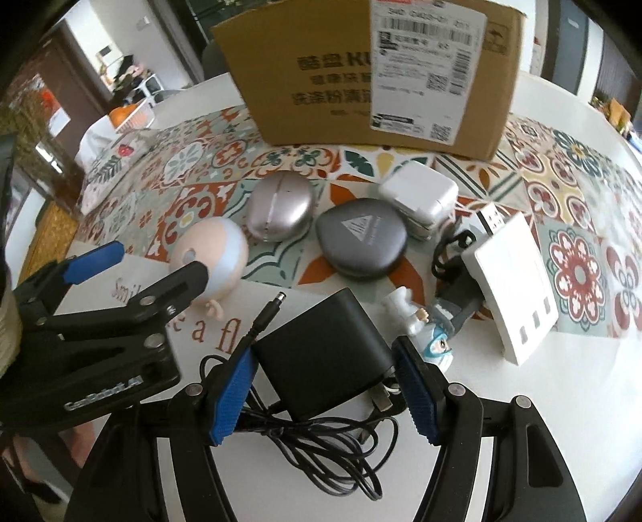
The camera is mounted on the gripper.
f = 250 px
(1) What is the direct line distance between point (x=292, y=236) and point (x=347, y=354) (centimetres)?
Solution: Best guess: 10.5 cm.
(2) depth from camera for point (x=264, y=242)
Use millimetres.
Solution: That's 191 mm.
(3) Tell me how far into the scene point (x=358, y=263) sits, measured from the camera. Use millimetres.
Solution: About 141 mm.
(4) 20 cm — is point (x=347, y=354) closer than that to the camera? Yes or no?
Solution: yes
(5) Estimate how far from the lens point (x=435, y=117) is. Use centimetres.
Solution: About 15.6 cm from the camera.
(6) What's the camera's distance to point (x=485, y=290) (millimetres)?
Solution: Looks like 107 mm.
